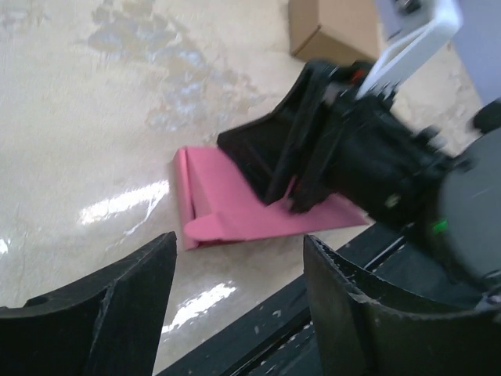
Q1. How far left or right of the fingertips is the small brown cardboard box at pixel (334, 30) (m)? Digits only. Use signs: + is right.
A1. 0.097

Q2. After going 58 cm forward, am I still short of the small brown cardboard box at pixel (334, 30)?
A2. nope

